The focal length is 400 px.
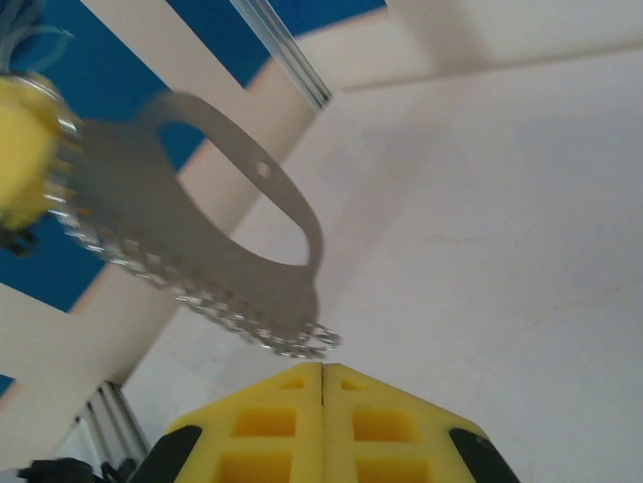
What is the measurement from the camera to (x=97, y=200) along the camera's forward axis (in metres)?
0.140

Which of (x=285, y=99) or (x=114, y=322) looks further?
(x=285, y=99)

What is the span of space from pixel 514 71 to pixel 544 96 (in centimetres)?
8.0

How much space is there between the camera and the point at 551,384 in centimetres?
30.9

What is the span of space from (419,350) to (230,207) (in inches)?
20.99

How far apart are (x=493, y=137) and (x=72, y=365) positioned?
756mm

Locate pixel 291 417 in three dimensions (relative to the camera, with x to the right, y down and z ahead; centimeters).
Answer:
(-0.5, 3.2, 7.1)

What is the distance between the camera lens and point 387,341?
42.1 cm

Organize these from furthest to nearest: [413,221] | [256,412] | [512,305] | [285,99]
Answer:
[285,99]
[413,221]
[512,305]
[256,412]

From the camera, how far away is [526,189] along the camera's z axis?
1.399ft

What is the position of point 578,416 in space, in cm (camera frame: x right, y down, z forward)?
(19.1, 12.8, 28.8)

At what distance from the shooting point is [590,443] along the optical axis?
275 millimetres

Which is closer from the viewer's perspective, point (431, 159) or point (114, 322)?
point (431, 159)

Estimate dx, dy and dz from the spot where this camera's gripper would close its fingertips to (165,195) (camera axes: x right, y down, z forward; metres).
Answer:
(-0.065, -0.053, 0.069)

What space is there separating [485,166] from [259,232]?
386 mm

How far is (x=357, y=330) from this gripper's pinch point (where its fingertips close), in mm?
367

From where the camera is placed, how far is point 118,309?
0.704m

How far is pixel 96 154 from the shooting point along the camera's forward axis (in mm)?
141

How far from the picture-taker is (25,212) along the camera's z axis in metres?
0.150

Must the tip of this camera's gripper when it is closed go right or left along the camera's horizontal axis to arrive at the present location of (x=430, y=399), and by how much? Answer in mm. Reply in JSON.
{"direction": "right", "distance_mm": 100}

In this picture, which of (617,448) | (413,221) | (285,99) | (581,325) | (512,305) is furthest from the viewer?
(285,99)

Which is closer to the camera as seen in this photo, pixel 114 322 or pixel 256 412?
pixel 256 412

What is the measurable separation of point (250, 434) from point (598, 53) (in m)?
0.615

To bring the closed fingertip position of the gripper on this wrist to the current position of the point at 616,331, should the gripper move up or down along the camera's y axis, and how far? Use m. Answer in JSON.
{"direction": "down", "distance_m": 0.036}

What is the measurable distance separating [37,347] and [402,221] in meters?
0.612

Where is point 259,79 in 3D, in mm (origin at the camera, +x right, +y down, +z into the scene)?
(-122, -329, 804)

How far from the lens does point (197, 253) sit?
17.0 centimetres
